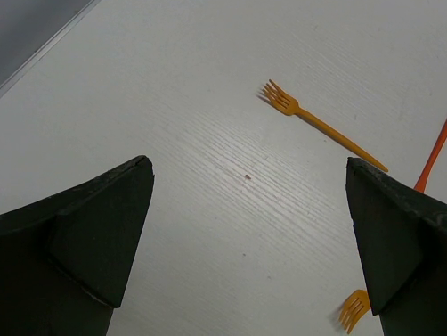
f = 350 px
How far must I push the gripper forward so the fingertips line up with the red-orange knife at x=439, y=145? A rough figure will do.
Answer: 181 mm
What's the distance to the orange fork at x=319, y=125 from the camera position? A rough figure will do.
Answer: 411 mm
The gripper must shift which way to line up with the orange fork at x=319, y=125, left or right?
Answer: right
